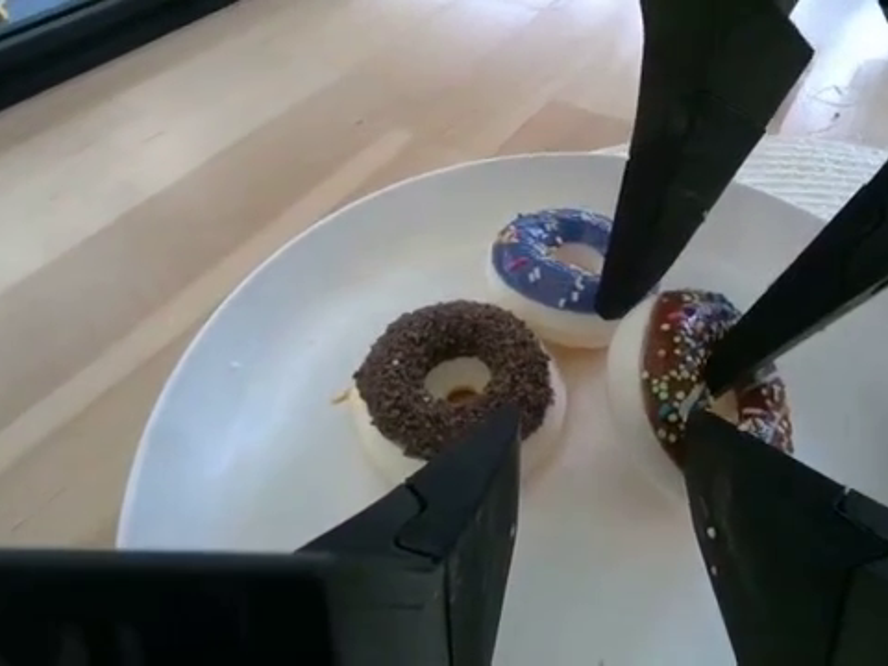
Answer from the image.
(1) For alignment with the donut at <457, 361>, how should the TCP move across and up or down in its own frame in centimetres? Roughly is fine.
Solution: 3 centimetres to the left; 1 centimetre up
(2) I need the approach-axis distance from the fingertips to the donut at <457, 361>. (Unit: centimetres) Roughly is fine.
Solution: 3 centimetres
